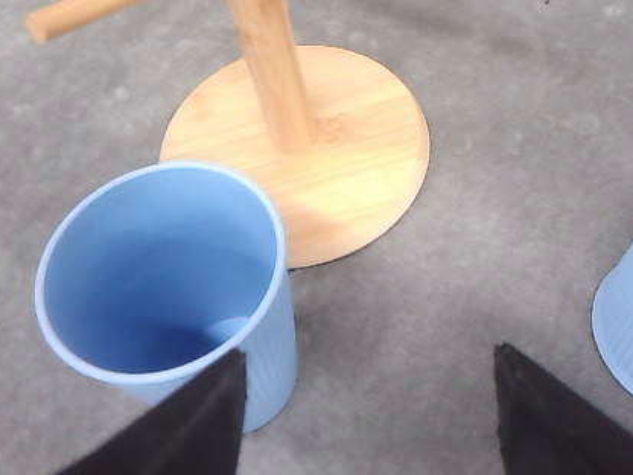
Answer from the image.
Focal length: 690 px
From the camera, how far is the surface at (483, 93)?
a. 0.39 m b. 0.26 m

a. 0.39 m

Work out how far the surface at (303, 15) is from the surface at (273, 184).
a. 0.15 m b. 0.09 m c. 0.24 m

a. 0.15 m

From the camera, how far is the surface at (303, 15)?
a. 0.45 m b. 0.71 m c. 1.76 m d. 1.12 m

a. 0.45 m

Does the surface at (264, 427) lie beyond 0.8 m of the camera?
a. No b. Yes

a. No

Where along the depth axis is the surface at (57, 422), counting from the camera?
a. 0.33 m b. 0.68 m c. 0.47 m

a. 0.33 m

